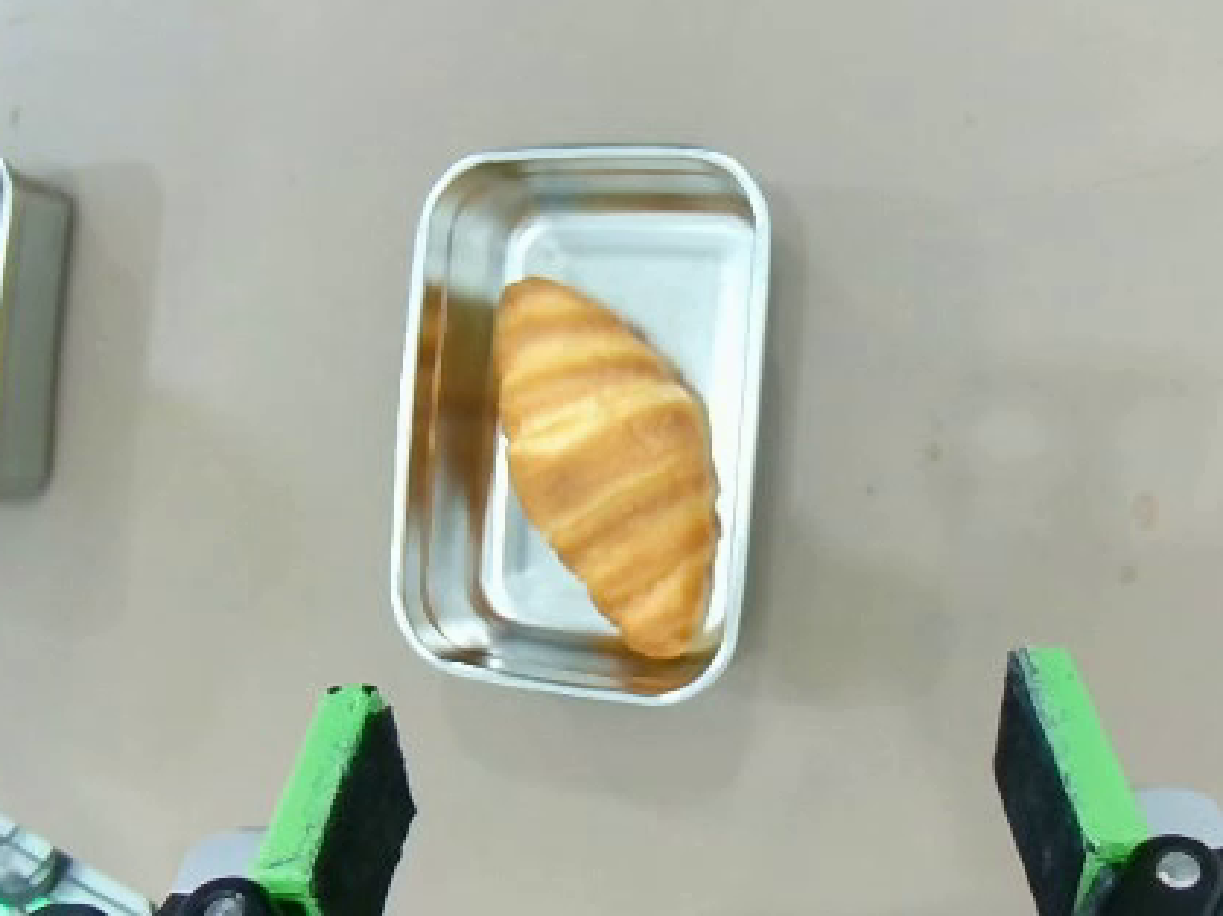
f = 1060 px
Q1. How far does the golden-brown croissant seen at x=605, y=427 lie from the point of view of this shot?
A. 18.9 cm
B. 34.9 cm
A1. B

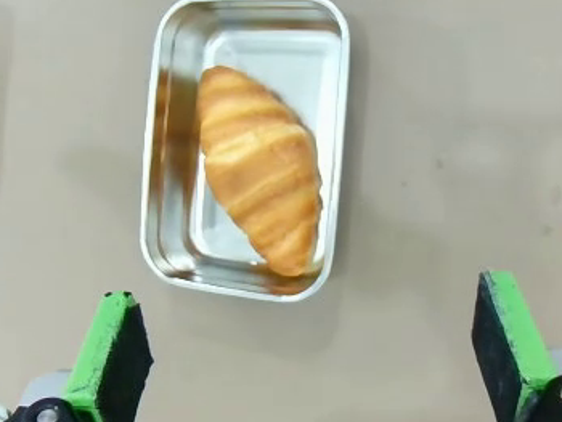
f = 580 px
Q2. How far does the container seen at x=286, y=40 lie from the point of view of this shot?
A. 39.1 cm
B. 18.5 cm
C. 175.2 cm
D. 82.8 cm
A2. A

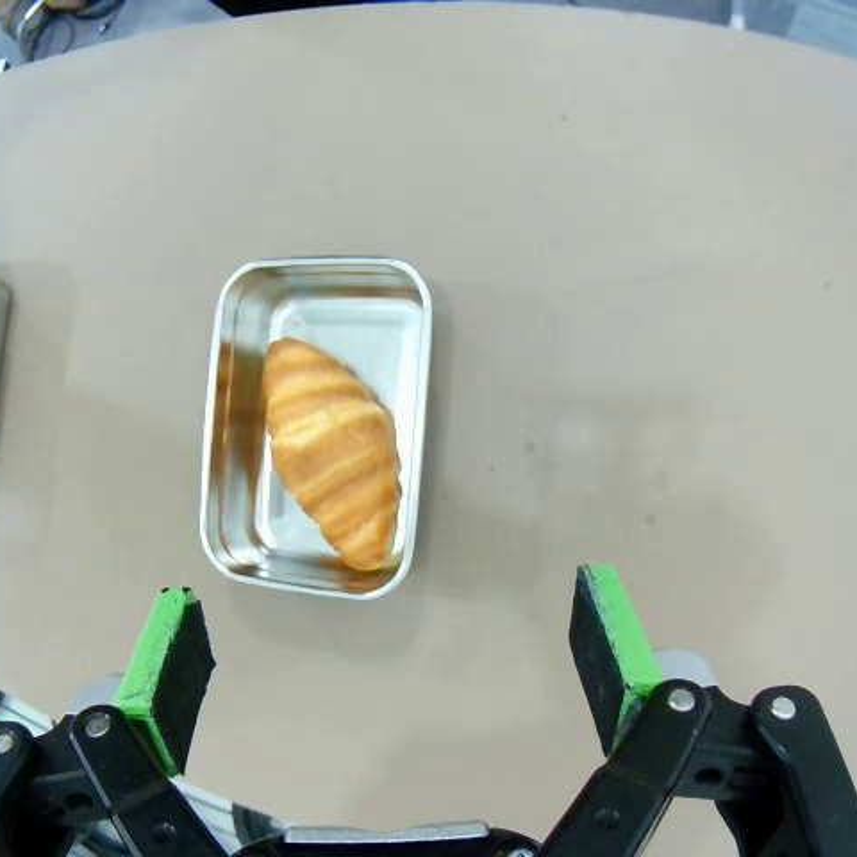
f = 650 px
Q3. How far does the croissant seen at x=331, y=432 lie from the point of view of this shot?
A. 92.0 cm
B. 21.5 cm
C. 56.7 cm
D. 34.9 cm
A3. D

